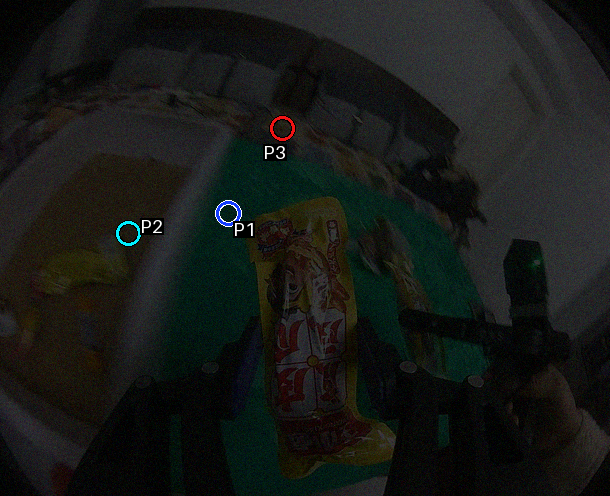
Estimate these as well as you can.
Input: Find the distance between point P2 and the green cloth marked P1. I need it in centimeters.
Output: 17.4
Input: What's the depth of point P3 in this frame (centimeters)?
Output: 99.4
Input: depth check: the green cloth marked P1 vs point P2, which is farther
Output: green cloth marked P1
